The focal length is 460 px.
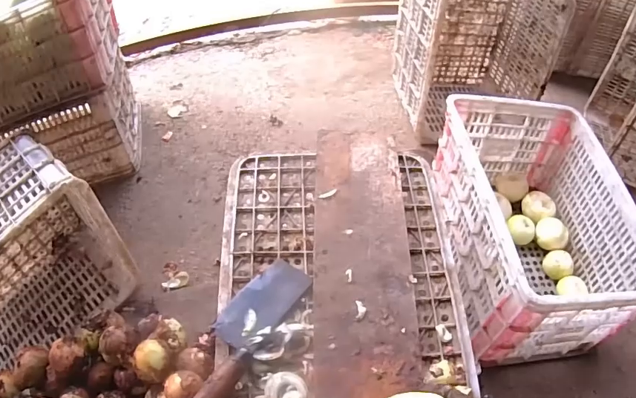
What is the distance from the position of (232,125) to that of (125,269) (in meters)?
0.521

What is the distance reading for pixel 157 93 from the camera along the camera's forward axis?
139.9 cm

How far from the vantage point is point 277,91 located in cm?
139.5

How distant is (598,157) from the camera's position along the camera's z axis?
87.9 centimetres

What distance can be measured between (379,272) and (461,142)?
38.4 centimetres

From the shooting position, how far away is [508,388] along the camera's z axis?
0.827 metres

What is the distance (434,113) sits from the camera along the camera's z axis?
54.27 inches

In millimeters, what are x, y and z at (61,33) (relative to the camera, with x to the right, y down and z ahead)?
(-531, -386, 823)

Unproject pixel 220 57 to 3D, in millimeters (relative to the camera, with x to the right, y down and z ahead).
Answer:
(-325, -498, 1502)

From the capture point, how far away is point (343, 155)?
764 mm

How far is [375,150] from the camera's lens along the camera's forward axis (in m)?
0.801

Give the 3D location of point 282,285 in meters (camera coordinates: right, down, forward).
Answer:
(-0.050, 0.119, 0.628)

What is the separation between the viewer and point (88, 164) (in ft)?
3.643

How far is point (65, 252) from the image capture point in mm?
986
